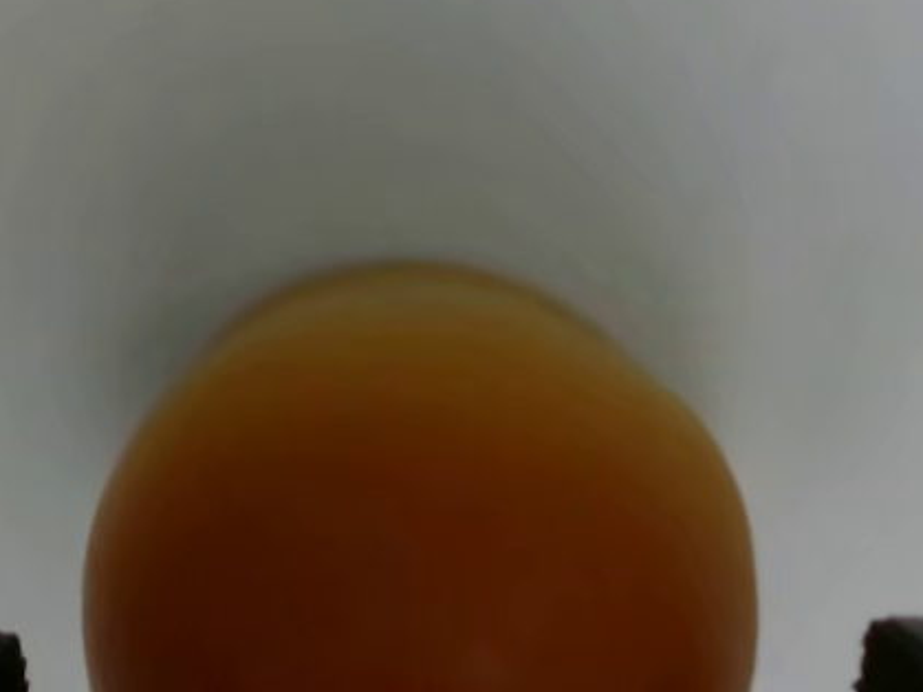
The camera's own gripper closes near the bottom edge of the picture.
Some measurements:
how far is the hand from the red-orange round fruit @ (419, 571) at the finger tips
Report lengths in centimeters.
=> Roughly 1.5 cm
